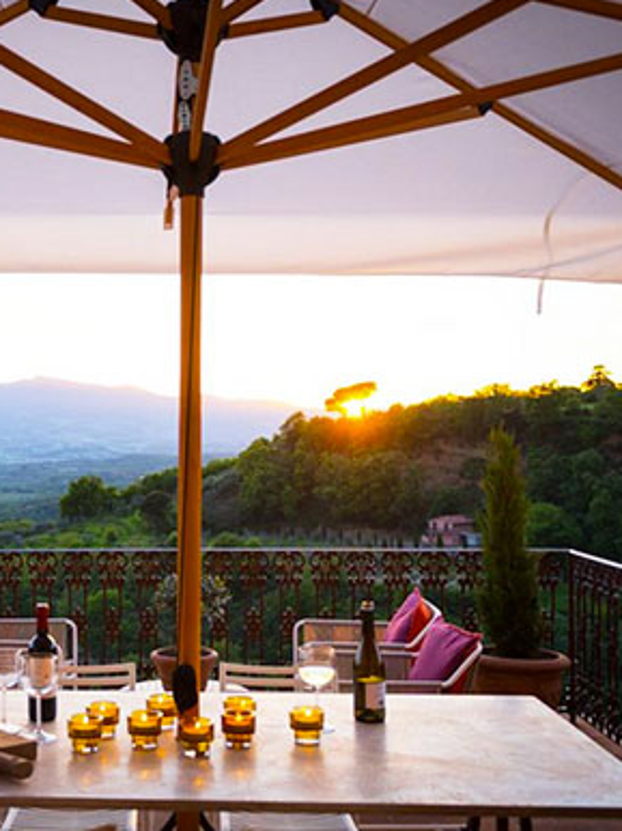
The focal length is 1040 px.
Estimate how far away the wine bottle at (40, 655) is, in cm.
307.0
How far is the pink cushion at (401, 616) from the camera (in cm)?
531.6
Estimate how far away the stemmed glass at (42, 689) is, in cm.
302.9
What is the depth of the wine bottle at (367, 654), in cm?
321.9
